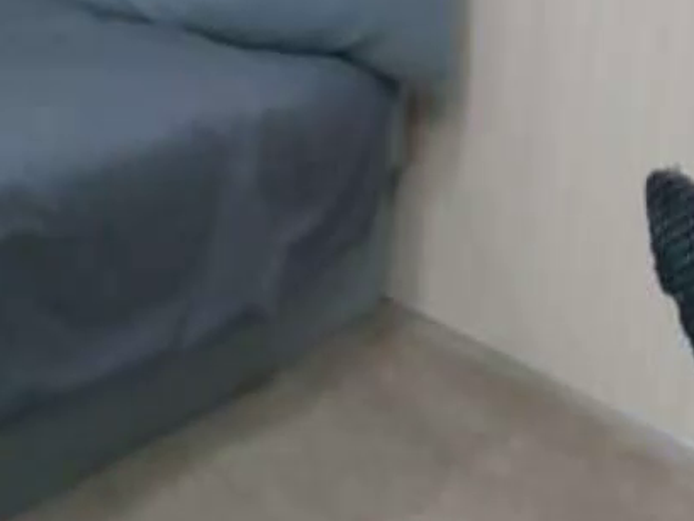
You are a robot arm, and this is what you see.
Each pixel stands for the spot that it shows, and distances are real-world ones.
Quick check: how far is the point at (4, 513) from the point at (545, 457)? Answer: 596 mm
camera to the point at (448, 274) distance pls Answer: 1162 mm
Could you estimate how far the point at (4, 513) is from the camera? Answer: 795 mm
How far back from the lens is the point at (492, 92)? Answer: 1067 mm
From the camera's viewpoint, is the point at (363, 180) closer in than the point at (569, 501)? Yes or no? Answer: no
